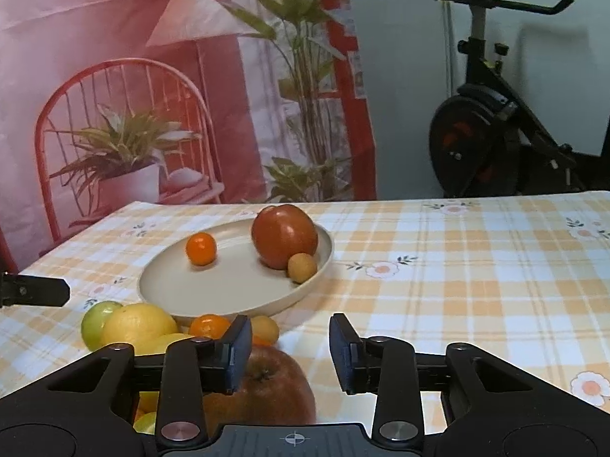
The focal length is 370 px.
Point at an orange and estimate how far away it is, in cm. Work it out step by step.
Position in the image: (201, 245)
Edge pixels: (197, 233), (205, 265)
Apparent size = √((205 − 197)² + (265 − 233)²) = 33 px
True size ≈ 3.6 cm
Depth = focal length × true size / apparent size = 370 × 3.6 / 33 = 40.4 cm
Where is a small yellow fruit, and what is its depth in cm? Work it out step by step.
Position in the image: (303, 266)
Edge pixels: (288, 275), (313, 258)
Apparent size = √((313 − 288)² + (275 − 258)²) = 30 px
True size ≈ 2.7 cm
Depth = focal length × true size / apparent size = 370 × 2.7 / 30 = 33.3 cm
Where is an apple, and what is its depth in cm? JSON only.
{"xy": [275, 393], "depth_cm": 16.0}
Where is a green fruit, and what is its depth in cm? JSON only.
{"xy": [93, 319], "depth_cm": 26.7}
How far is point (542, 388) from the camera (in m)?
0.060
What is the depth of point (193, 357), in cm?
8.7
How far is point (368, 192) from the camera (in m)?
1.149
